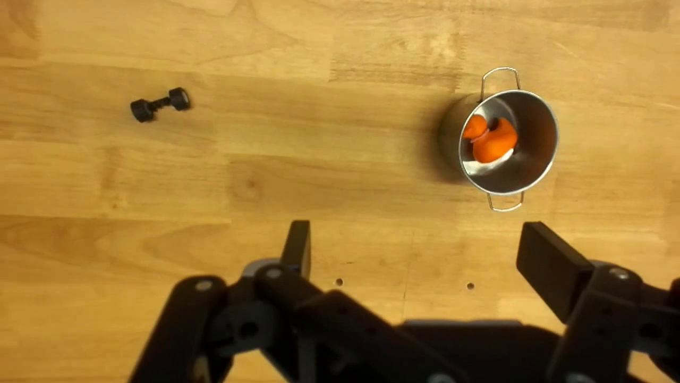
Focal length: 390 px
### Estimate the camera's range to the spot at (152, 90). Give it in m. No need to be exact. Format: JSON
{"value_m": 0.38}

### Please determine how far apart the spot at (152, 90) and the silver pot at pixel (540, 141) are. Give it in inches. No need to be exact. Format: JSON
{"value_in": 15}

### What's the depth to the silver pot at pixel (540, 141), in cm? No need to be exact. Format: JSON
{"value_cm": 38}

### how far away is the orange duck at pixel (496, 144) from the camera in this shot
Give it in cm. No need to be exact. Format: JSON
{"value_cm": 39}

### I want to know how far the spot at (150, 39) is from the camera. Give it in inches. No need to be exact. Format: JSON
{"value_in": 15}

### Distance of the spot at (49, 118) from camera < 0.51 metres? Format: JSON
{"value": true}

